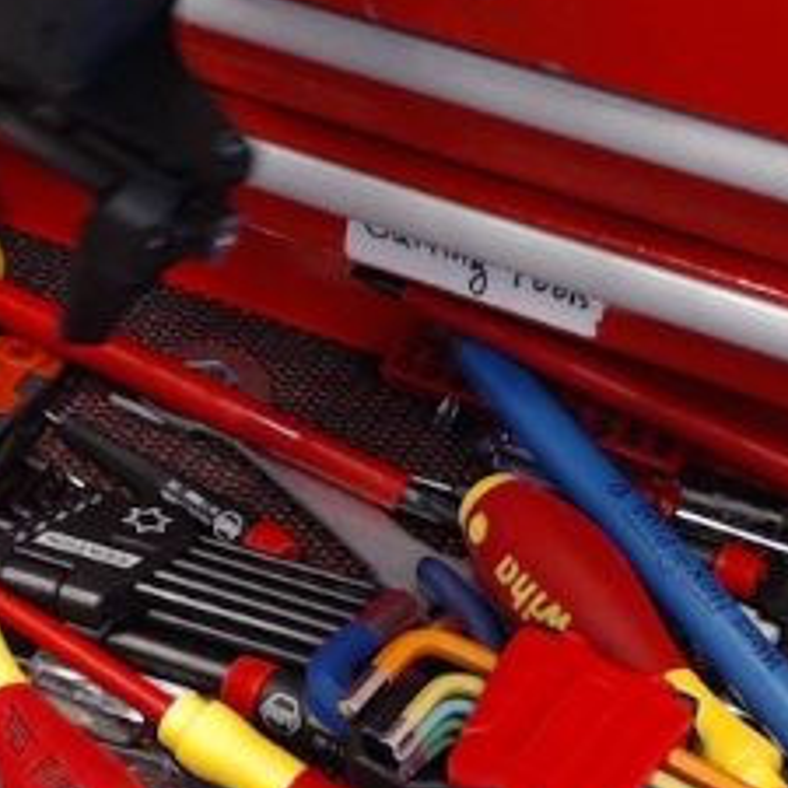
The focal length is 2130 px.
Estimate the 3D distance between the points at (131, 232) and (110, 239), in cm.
0.7
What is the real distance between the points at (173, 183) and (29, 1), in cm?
4.6
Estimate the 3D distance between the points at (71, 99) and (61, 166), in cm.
2.5
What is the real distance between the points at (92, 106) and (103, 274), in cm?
3.9
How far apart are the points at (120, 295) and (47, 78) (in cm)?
5.0
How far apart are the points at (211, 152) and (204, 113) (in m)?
0.01
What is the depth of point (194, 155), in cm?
41.6
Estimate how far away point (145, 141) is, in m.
0.42
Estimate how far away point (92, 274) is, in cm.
44.5
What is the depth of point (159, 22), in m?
0.43
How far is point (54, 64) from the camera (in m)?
0.41
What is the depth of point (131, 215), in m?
0.43
